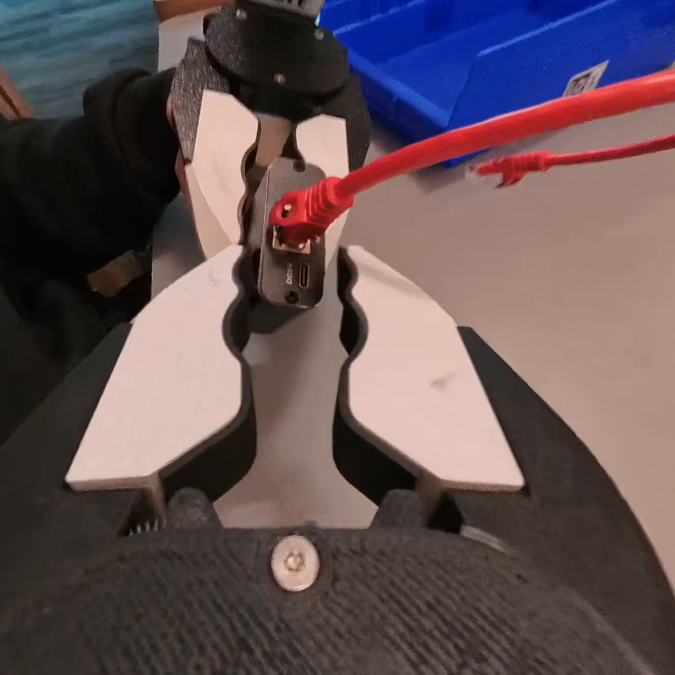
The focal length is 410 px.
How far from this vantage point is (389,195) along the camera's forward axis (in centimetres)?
33.6

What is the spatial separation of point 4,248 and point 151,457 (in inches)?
13.89

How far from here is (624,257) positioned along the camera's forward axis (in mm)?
296

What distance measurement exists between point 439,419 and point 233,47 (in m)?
0.19

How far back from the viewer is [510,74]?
280 mm

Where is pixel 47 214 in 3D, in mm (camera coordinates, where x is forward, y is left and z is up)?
(288, 230, 99)

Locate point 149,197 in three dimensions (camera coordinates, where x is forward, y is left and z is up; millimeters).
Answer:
(283, 144, 108)

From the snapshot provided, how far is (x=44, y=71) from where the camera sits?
199.0cm

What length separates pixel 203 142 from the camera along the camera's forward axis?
158 millimetres

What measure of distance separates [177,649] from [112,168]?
0.31 metres

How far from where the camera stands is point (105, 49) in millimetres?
2068

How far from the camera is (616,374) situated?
0.850 feet

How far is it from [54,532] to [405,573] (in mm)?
47

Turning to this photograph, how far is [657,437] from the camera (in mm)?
243

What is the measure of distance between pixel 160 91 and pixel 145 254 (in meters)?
0.30

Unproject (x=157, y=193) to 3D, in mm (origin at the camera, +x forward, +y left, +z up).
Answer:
(286, 139, 113)

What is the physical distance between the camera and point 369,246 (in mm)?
312
